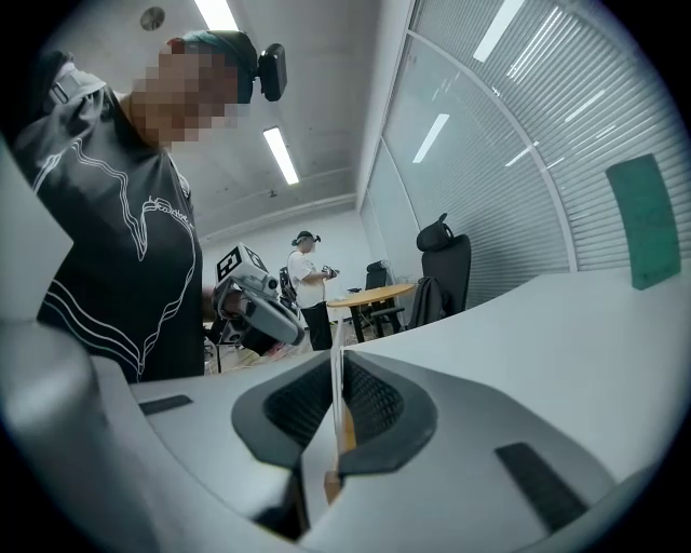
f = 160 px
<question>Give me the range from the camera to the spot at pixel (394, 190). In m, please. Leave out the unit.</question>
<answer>1.665</answer>
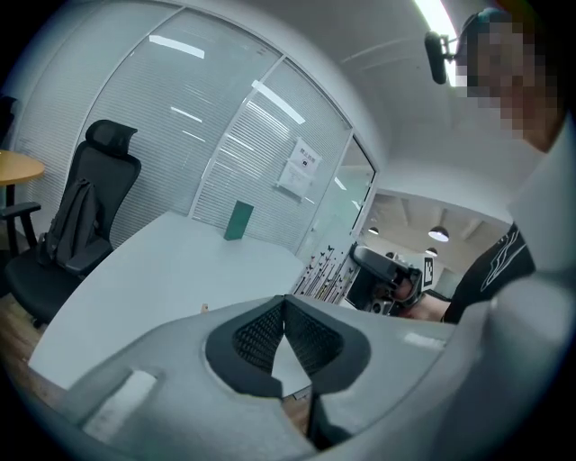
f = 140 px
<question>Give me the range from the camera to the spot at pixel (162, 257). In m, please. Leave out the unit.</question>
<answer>0.360</answer>
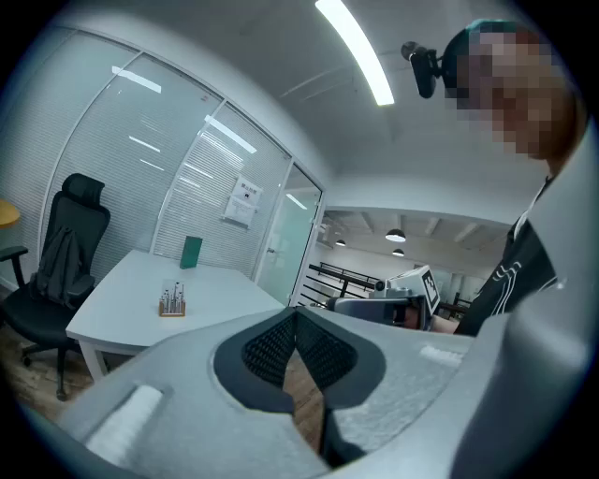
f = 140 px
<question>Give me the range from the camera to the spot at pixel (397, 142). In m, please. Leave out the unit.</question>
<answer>1.982</answer>
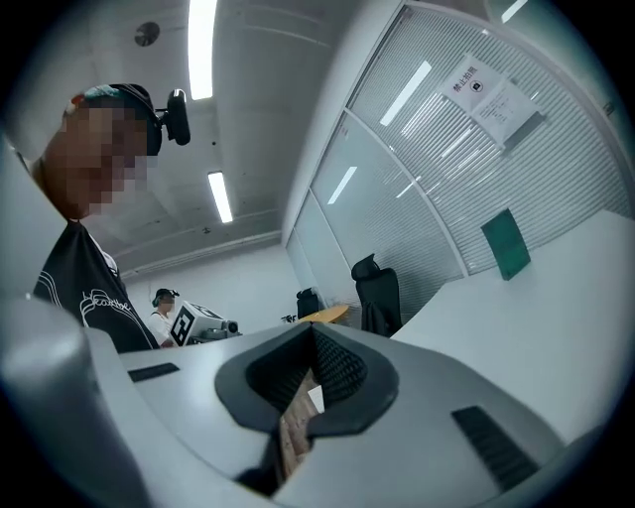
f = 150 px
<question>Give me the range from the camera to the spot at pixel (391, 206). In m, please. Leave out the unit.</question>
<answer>1.060</answer>
